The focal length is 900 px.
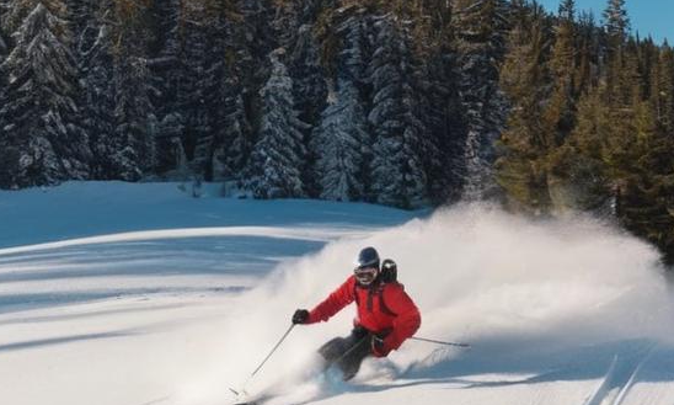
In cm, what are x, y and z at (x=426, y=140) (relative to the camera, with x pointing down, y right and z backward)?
(-355, 495, -5256)

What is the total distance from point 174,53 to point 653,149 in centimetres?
3218

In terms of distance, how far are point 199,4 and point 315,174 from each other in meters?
13.1

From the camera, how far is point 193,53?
2156 inches

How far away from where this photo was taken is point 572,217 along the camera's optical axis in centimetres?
3495

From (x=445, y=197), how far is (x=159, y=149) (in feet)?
59.1

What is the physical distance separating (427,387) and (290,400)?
1.12 meters

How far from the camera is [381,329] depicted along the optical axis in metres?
8.14

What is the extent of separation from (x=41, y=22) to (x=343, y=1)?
19.7m

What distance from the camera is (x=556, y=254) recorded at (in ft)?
43.5

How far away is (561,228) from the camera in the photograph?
14817mm

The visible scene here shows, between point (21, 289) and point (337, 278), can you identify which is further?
point (21, 289)

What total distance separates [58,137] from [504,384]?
40.0m

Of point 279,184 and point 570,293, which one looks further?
point 279,184

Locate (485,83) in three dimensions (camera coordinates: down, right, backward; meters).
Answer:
(-7.33, 8.87, -56.58)

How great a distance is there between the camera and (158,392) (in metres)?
7.63

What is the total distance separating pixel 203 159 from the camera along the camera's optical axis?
54.7m

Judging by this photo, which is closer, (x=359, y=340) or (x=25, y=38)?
(x=359, y=340)

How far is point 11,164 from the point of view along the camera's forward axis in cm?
4537

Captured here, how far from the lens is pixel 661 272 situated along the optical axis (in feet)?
53.3

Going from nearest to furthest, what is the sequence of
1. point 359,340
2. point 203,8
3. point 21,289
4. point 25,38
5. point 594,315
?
1. point 359,340
2. point 594,315
3. point 21,289
4. point 25,38
5. point 203,8

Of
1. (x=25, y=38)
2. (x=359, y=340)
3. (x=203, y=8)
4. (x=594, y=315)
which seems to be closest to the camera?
(x=359, y=340)

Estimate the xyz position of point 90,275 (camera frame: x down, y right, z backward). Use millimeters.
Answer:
(1426, -4819, -17244)
